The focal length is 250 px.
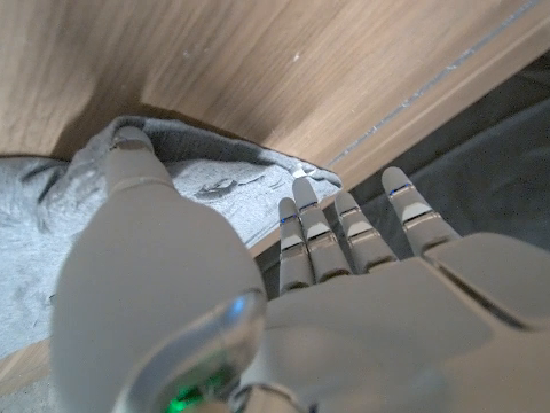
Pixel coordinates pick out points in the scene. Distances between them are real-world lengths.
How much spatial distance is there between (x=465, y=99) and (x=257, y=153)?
0.44 m

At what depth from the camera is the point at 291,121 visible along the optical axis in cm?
22.4

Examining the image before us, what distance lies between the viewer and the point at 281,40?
0.15 meters

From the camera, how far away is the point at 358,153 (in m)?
0.40

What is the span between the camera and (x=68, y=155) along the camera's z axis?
0.405 ft

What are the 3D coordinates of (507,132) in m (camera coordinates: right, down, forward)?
(0.420, -0.122, 0.492)

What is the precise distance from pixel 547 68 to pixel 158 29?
25.43 inches

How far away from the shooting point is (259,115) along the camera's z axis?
7.55 inches

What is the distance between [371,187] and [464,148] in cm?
17.9

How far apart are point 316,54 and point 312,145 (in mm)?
122

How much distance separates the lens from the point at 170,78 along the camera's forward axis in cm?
12.8

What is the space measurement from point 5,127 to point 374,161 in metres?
0.50

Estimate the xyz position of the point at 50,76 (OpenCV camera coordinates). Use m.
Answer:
(-0.089, -0.047, 0.098)

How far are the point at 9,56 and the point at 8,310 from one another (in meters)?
0.21

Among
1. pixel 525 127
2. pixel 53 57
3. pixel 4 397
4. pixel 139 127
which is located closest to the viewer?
pixel 53 57

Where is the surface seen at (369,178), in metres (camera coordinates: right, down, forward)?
(0.215, -0.058, 0.600)

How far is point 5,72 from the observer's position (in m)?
0.09

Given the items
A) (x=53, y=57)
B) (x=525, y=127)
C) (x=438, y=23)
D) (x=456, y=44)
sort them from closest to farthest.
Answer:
(x=53, y=57) < (x=438, y=23) < (x=456, y=44) < (x=525, y=127)

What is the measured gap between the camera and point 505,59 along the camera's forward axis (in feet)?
1.28

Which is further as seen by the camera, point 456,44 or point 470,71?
point 470,71

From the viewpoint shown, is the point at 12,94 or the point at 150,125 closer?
the point at 12,94

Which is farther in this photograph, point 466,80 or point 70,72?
point 466,80

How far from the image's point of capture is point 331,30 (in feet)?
0.53
